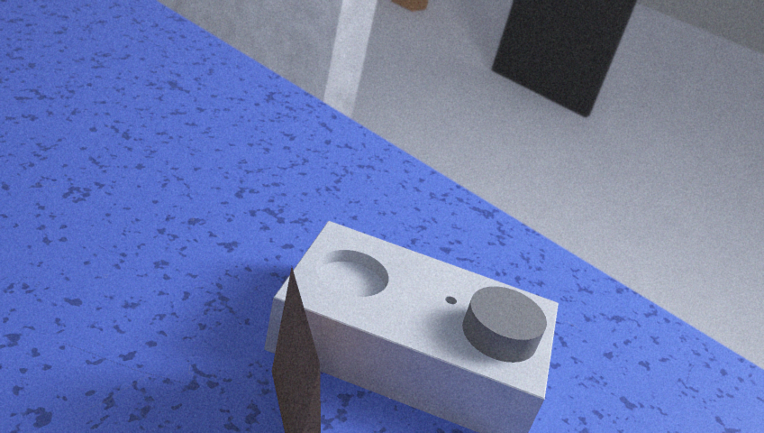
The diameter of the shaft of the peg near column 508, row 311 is 0.036 meters.
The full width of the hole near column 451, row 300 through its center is 0.006 meters.
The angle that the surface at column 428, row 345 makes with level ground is 0°.
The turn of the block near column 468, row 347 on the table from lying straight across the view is 17°.
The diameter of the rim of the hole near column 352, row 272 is 0.036 meters.
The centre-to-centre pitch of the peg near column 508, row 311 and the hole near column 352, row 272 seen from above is 0.075 meters.
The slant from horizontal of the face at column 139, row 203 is 0°.
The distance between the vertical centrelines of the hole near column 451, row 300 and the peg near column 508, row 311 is 0.029 meters.
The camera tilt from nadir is 58°.
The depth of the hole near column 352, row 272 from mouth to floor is 0.008 meters.
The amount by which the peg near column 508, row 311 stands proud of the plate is 0.014 meters.
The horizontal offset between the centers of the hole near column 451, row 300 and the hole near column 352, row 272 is 0.049 meters.
